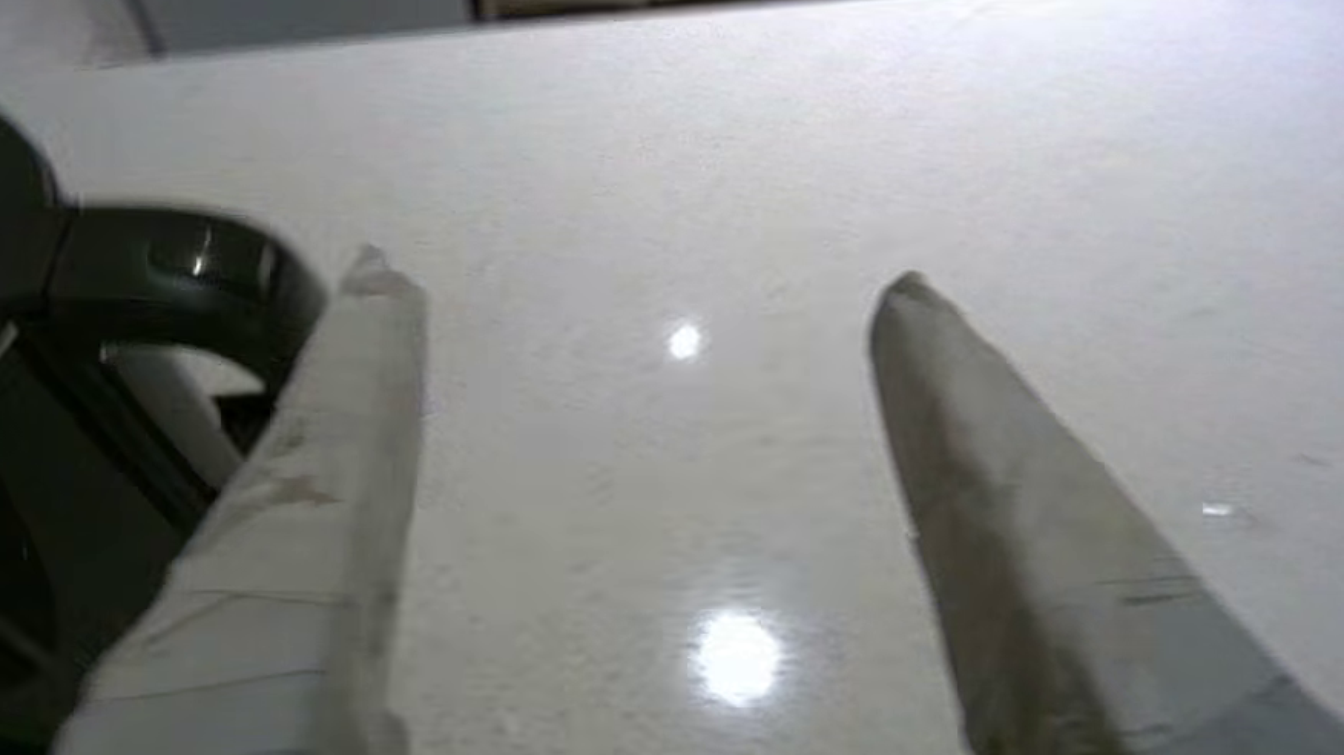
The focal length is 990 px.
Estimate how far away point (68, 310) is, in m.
0.22
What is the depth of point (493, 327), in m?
0.50
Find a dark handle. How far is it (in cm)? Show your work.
Position in the image: (172, 278)
Opposite edges: (170, 343), (210, 217)
Size in the image = sqrt((210 - 170)^2 + (343 - 217)^2) = 132 px
True size ≈ 3.0 cm
Distance from the camera = focal length * true size / size in the image = 990 * 3.0 / 132 = 22.5 cm
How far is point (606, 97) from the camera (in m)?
0.60
